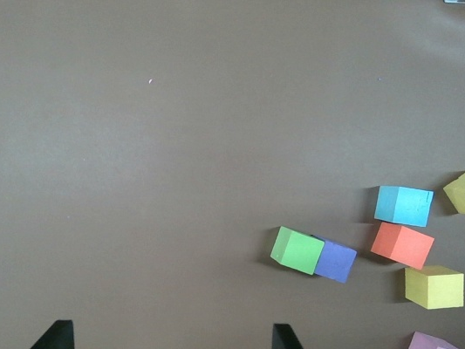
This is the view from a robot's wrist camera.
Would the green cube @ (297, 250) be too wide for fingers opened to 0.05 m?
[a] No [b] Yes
[b] Yes
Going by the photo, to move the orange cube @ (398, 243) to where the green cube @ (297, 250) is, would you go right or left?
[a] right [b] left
[b] left
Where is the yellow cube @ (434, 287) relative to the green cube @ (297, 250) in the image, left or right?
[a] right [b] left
[a] right
